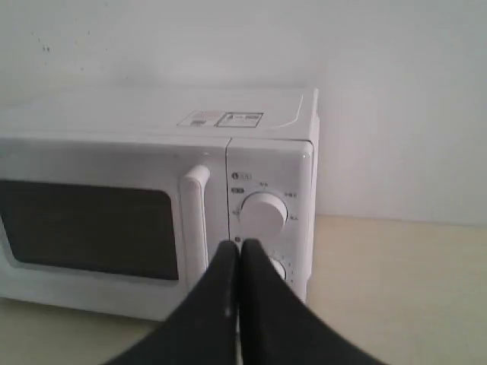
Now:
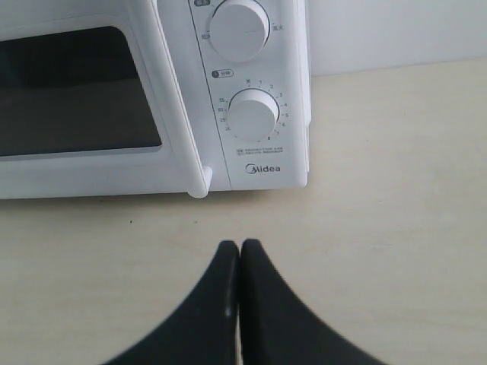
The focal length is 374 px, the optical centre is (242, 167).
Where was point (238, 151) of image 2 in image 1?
hidden
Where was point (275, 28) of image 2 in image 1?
[291, 217]
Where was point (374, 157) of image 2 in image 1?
[361, 316]
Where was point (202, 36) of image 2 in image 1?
[233, 212]
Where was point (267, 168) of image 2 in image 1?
hidden
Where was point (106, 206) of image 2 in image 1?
[114, 322]
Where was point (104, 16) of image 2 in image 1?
[159, 184]
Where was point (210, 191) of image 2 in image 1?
hidden
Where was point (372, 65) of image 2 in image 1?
[368, 214]
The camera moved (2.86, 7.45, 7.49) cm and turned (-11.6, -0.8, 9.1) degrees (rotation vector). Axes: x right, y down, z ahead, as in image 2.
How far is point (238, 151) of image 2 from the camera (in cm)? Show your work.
In image 1: hidden, so can't triangulate
Depth by eye ≈ 36.4 cm
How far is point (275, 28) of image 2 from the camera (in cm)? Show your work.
In image 1: (291, 217)
Lens distortion: small
Without the rotation = (291, 217) rotated by (11.6, 0.8, -9.1) degrees = (297, 133)
Disparity in y = 133 - 28 = 105 px
Pixels from centre = 133 - 167 = -34 px
Depth = (focal length · move down - pixels from centre · move ahead) / disparity = (374 · 7.45 - (-34) · 7.49) / 105 = (2786.3 - (-254.66)) / 105 = 3040.96 / 105 = 29.0 cm
